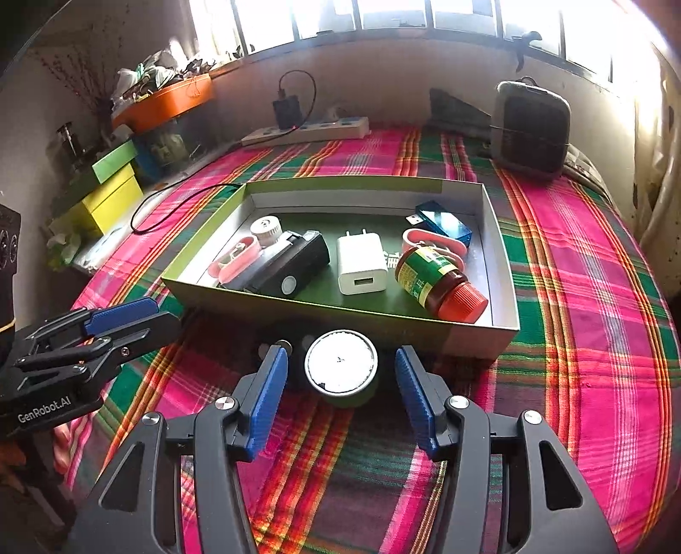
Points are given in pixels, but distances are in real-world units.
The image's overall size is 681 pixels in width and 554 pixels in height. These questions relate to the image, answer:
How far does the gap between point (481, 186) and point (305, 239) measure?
0.16 m

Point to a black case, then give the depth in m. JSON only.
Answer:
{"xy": [289, 264], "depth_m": 0.172}

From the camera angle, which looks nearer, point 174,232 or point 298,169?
point 174,232

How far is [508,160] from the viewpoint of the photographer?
0.27 metres

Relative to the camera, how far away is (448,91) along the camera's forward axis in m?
0.37

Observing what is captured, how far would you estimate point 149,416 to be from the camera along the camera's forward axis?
62mm

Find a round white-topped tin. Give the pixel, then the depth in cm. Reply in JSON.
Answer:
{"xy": [340, 366], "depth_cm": 11.6}

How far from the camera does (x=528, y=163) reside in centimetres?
25.7

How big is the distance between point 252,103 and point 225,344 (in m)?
0.60

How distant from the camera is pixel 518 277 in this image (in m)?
0.17

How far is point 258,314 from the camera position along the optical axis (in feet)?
0.52

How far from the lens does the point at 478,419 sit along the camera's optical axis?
0.211ft

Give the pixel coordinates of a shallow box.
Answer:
[506, 323]

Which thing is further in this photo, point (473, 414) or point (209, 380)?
point (209, 380)

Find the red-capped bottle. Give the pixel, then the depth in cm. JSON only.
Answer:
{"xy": [438, 277], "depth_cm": 14.0}

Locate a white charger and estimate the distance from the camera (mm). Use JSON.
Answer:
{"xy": [362, 266], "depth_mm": 167}

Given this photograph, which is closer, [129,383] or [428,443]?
[428,443]

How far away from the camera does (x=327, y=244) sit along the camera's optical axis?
0.22 m

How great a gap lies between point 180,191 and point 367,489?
507 mm

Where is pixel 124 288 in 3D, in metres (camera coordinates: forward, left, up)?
(0.236, 0.258, -0.002)

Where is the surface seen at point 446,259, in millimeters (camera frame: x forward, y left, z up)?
(151, -66, 16)

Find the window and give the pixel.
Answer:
(383, 13)

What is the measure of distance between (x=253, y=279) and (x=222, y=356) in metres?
0.06
